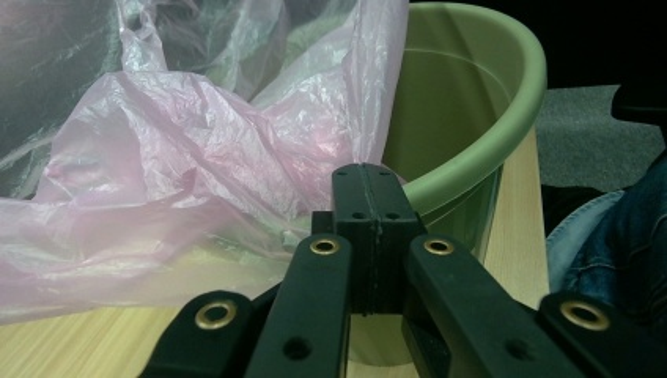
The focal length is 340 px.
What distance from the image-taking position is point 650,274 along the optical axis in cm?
24.7

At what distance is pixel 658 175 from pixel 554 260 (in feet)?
0.375

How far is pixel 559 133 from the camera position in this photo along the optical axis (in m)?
1.193

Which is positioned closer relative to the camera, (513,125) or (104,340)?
(513,125)

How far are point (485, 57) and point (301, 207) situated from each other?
0.147 metres

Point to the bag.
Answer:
[180,158]

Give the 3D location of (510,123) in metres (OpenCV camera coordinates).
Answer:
(0.063, -0.023, 0.121)

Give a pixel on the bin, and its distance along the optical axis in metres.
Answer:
(472, 101), 0.228 metres

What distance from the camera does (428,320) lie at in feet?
0.245

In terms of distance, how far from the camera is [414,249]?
0.245 feet

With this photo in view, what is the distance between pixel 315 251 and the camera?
0.075 m

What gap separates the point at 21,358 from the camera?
0.370m

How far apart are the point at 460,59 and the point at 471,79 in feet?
0.052

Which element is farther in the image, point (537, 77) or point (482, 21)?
point (482, 21)

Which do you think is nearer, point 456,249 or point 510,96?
point 456,249

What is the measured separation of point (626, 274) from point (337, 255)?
31.0 centimetres

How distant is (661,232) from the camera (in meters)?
0.246

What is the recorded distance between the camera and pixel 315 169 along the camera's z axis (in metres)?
0.157

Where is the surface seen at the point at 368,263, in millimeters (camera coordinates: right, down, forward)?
(9, 19, 86)
